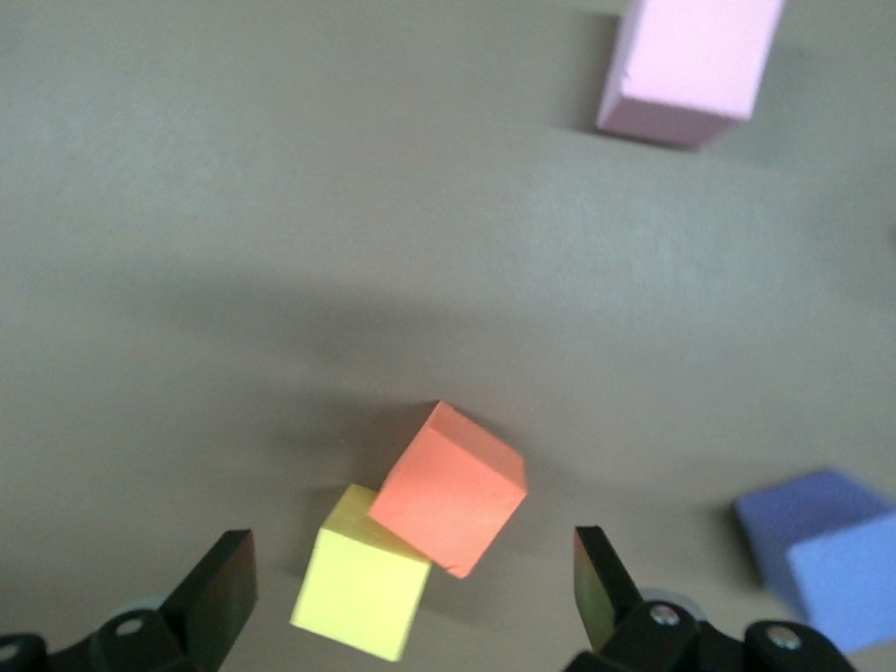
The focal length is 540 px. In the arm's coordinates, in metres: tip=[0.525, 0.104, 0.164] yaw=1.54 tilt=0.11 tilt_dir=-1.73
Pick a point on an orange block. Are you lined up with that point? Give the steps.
Orange block: pixel (450, 487)
Where the gripper would land: (453, 427)
Error right in the image ≈ -0.001 m
Error up in the image ≈ -0.028 m
Image right, in the arm's axes = (cos(yaw), sin(yaw)) = (cos(1.54), sin(1.54)) = (0.031, 1.000)
Image up, in the arm's axes = (-sin(yaw), cos(yaw)) = (-1.000, 0.031)
Move = error right × image right + error up × image up = -0.001 × (0.031, 1.000) + (-0.028) × (-1.000, 0.031) = (0.028, -0.002) m
Target = tip + move = (0.525, 0.104) + (0.028, -0.002) = (0.553, 0.102) m
Distance to move = √(0.028² + (-0.002)²) = 0.028 m
Lined up (within 0.02 m)? 0.028 ≥ 0.02, so no
